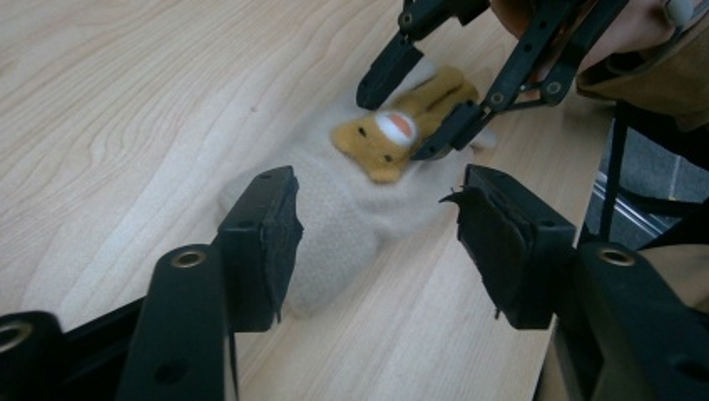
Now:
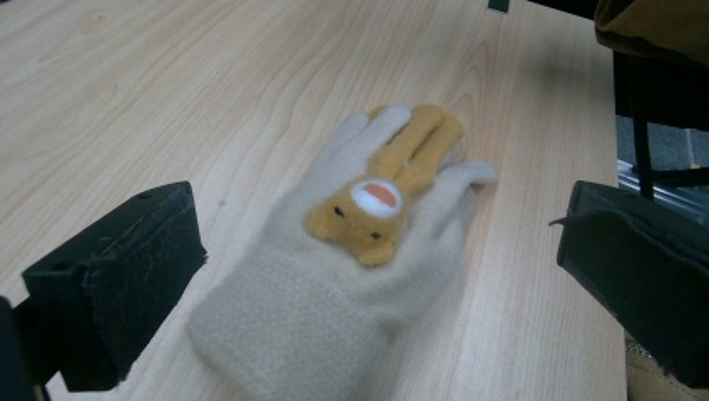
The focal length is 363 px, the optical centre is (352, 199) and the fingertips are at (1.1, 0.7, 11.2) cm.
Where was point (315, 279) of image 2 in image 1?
[332, 181]
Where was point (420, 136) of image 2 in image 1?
[440, 91]
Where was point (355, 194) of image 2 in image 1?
[379, 119]
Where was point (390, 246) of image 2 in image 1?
[397, 170]
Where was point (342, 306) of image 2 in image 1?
[349, 207]
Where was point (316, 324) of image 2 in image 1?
[326, 215]
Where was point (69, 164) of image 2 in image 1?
[119, 40]
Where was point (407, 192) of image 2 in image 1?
[420, 131]
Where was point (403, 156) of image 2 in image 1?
[423, 103]
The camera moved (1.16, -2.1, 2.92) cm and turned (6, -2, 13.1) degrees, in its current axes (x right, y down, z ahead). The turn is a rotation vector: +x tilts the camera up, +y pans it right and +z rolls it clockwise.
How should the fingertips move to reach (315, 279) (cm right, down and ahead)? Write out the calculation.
Match in image 1: (332, 181)
Lens distortion: small
With the camera's turn undone = (332, 181) rotated by (-6, 2, -13.1) degrees = (345, 222)
Shift in y = 222 - 279 = -57 px
Pixels from centre = 222 - 199 = 23 px
Depth = (focal length * move down - pixels from centre * move ahead) / shift = (363 * (-2.1) - 23 * 2.92) / (-57) = (-762.3 - 67.16) / (-57) = -829.46 / (-57) = 14.6 cm
Right of the camera = (x - centre x) * depth / focal length = (315 - 352) * 14.6 / 363 = -1.5 cm
Down from the camera = (y - centre y) * depth / focal length = (279 - 199) * 14.6 / 363 = 3.2 cm
From the fingertips = (right, down, depth) - fingertips = (-1.5, 3.2, 14.6) - (1.1, 0.7, 11.2) = (-2.6, 2.5, 3.4) cm
Is that point where the fingertips would close? no
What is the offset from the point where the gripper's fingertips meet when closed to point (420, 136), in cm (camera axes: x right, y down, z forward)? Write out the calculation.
Match in image 1: (440, 91)
Lens distortion: small
With the camera's turn undone = (440, 91) rotated by (-6, 2, -13.1) degrees = (429, 112)
Shift in y = 112 - 136 = -24 px
Pixels from centre = 112 - 199 = -87 px
Depth = (focal length * move down - pixels from centre * move ahead) / shift = (363 * (-2.1) - (-87) * 2.92) / (-24) = (-762.3 - (-254.04)) / (-24) = -508.26 / (-24) = 21.2 cm
Right of the camera = (x - centre x) * depth / focal length = (420 - 352) * 21.2 / 363 = 4.0 cm
Down from the camera = (y - centre y) * depth / focal length = (136 - 199) * 21.2 / 363 = -3.7 cm
From the fingertips = (right, down, depth) - fingertips = (4.0, -3.7, 21.2) - (1.1, 0.7, 11.2) = (2.9, -4.4, 10.0) cm
Is that point where the fingertips would close? no
